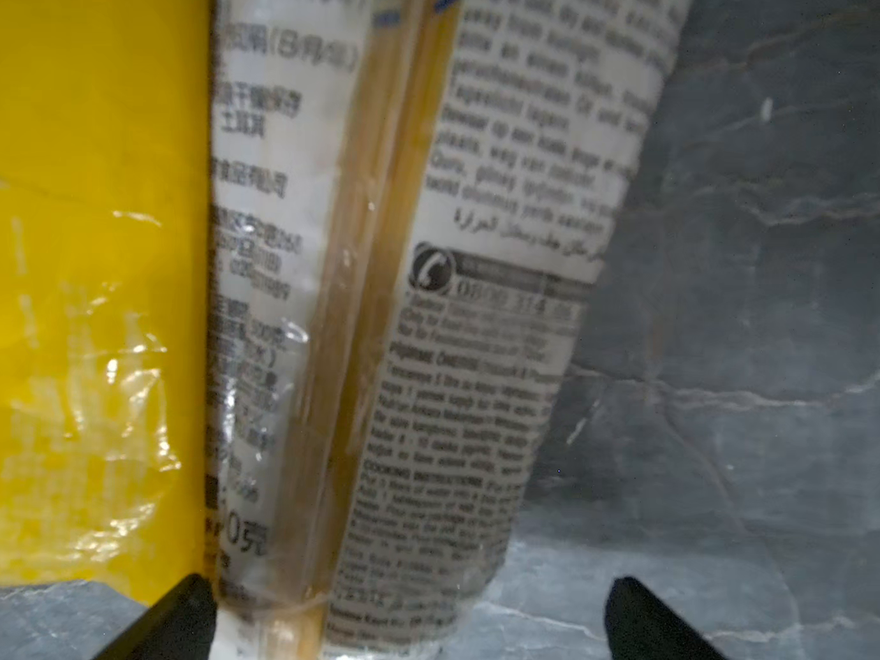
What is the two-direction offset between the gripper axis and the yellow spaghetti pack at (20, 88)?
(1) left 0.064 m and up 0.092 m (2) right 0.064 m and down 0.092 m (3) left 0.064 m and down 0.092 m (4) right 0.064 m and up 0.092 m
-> 1
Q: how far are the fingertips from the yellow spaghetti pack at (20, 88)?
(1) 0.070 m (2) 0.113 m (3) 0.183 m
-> 2
